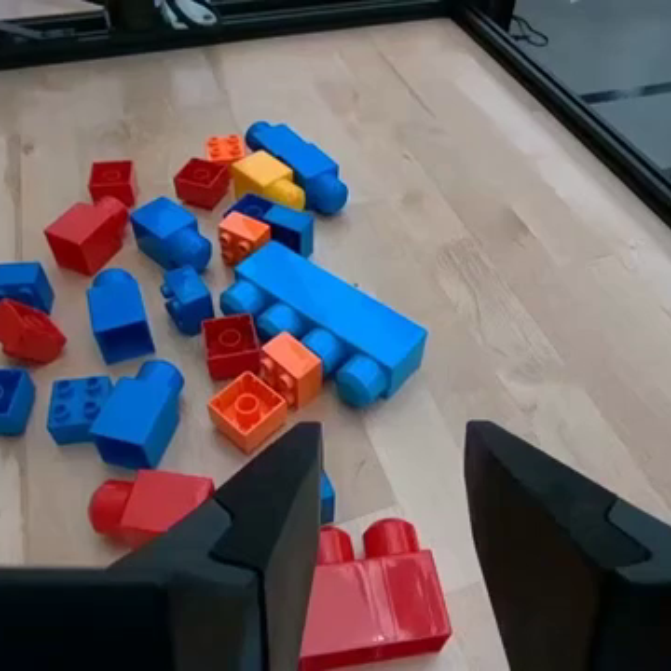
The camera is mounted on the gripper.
> Which way along the left-right axis of the frame is the hand from the orange block at (246, 409)?
right
> As seen in the frame, should the small red block at (202, 179) be carried up or down to reach the orange block at (246, 409)?
down
> which way to slide the small red block at (202, 179) so it lines up with the gripper, left or right in the photo?
right
> Moving forward 20 cm, would the gripper's fingertips go farther than the small red block at (202, 179)? Yes or no?
no
